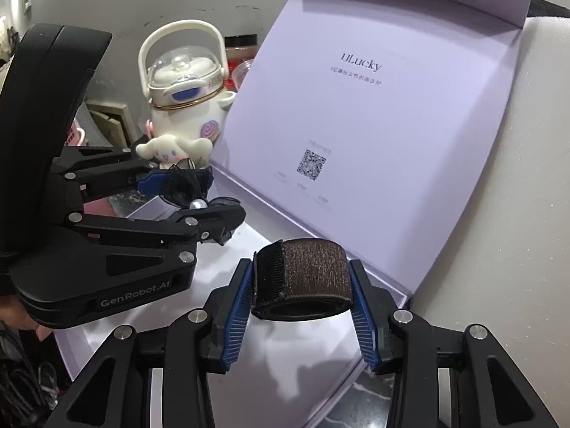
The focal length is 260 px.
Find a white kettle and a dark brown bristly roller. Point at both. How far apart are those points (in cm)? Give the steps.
White kettle: at (182, 86), depth: about 19.6 cm
Dark brown bristly roller: at (302, 279), depth: about 9.1 cm
Difference across the image: about 16.3 cm
Depth difference = 19.6 - 9.1 = 10.5 cm
Distance = sqrt(difference across the image^2 + depth difference^2) = sqrt(16.3^2 + 10.5^2) = 19.4 cm
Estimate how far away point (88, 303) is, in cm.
6.6
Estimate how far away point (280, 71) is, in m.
0.21
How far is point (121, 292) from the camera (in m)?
0.08
